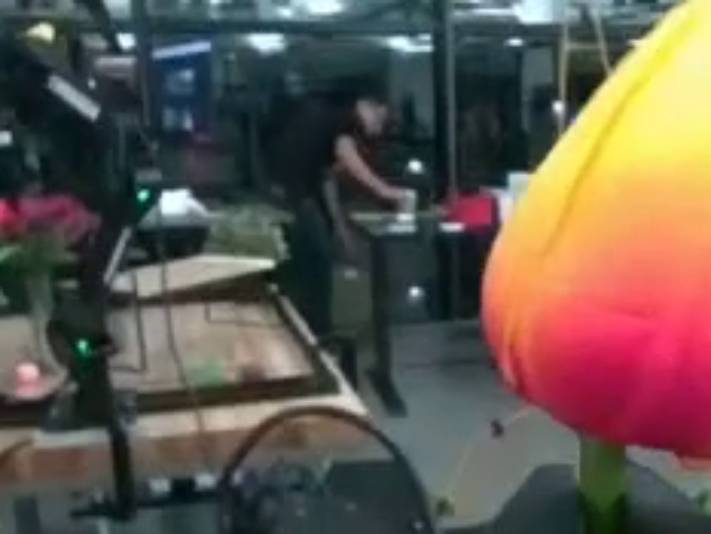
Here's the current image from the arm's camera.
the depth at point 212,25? 15.1 feet
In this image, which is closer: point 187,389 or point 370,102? Point 187,389
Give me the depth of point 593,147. 0.3 feet
